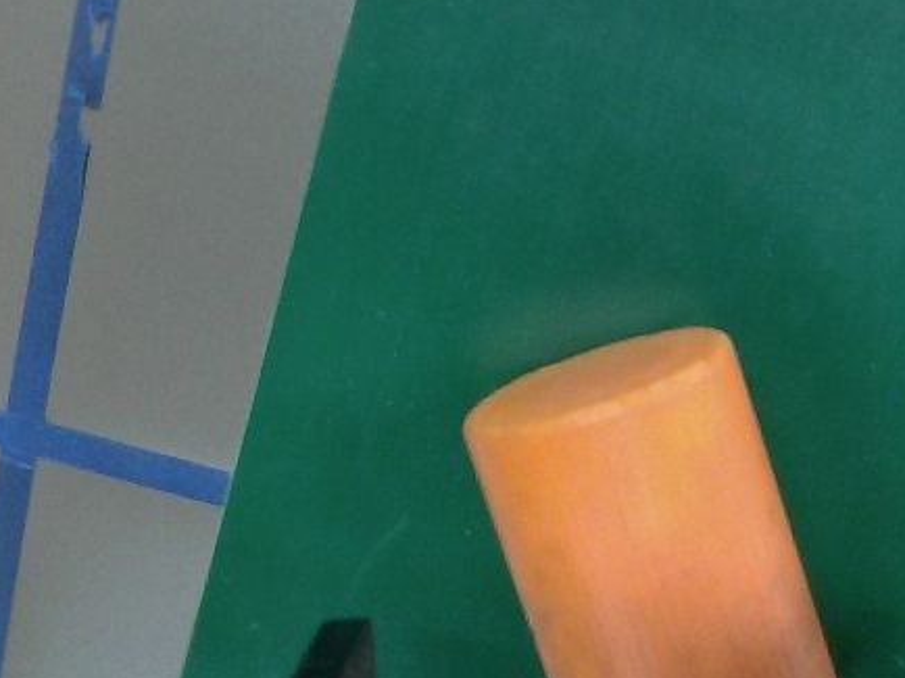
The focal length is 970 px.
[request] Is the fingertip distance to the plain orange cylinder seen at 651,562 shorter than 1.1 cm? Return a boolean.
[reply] false
